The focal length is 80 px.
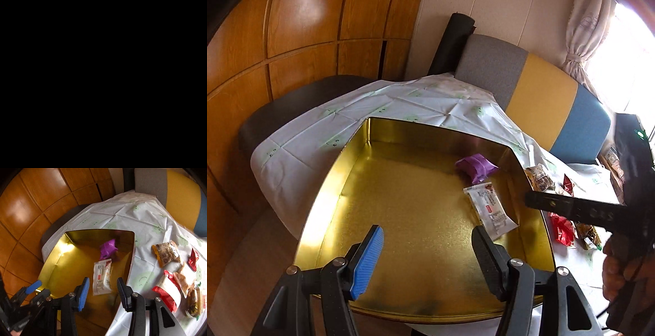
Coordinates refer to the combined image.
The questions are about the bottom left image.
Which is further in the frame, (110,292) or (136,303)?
(110,292)

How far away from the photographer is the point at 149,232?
23.4cm

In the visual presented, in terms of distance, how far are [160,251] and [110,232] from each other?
0.515 ft

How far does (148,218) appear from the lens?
0.894 ft

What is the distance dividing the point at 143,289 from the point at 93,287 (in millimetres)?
122

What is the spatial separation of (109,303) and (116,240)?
18.1 centimetres

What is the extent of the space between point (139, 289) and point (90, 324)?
150 mm

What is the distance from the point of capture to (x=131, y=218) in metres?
0.297

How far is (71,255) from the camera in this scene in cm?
28.2

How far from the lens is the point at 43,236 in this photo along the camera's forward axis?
1.874 feet

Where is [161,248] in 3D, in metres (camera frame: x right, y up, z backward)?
(0.160, 0.028, -0.174)

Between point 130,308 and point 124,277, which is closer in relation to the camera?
point 130,308

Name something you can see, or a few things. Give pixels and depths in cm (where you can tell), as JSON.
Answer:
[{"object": "white packet", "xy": [102, 278], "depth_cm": 17.5}, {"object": "tablecloth", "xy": [129, 217], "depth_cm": 30.4}, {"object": "small red packet", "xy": [193, 259]}, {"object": "yellow-and-clear bag", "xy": [166, 253]}, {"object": "red-and-white packet", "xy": [166, 292], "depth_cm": 11.0}, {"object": "purple packet", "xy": [108, 248], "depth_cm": 20.4}]

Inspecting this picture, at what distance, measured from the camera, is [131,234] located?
19.7 centimetres

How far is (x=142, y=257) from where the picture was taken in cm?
19.9

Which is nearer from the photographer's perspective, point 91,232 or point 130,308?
point 130,308

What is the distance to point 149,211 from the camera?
0.298 metres

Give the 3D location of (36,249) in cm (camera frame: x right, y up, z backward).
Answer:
(-71.0, 9.4, -61.8)
